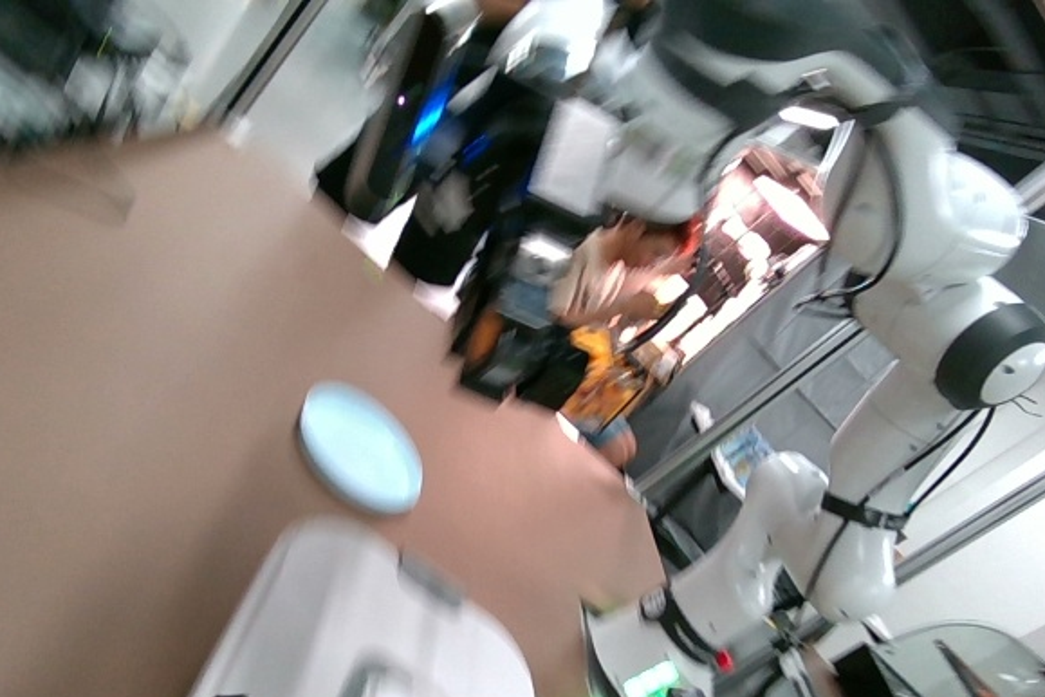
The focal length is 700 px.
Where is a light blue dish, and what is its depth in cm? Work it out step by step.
Pixel: (360, 450)
Opposite edges: (307, 398), (413, 504)
Apparent span = √((413 - 307)² + (504 - 398)²) = 150 px
Physical span ≈ 19.1 cm
Depth = focal length × physical span / apparent span = 700 × 19.1 / 150 = 89.1 cm
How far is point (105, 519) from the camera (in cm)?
57.7
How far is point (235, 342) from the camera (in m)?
0.891
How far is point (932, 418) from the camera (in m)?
0.770
